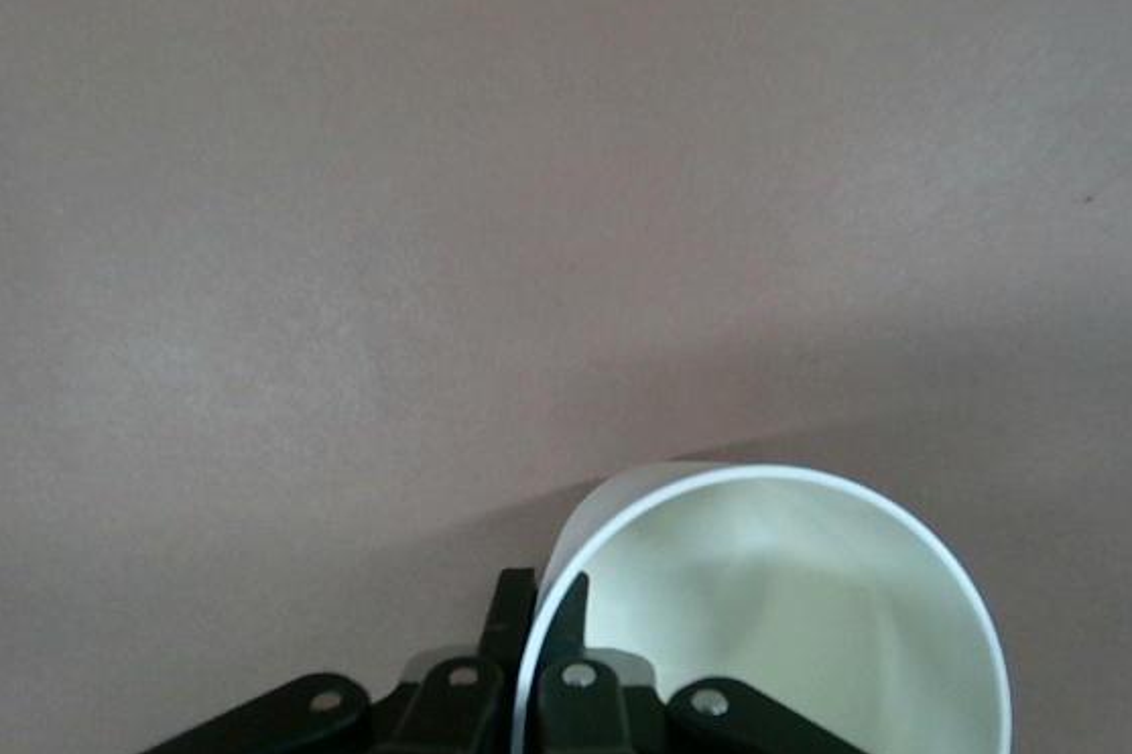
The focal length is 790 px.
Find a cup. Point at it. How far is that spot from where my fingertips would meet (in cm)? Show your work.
Where the fingertips would meet: pixel (540, 646), depth ≈ 16.4 cm
Cup: pixel (779, 578), depth ≈ 18.7 cm
Ahead = object depth - fingertip depth = 18.7 - 16.4 = 2.3 cm
Right of the fingertips ≈ 5.5 cm
Down from the fingertips ≈ -0.8 cm
Total distance = sqrt(ahead^2 + right^2 + down^2) = sqrt(2.3^2 + 5.5^2 + (-0.8)^2) = 6.0 cm
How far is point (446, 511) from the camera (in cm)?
21.4
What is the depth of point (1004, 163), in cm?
21.5
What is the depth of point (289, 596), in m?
0.214
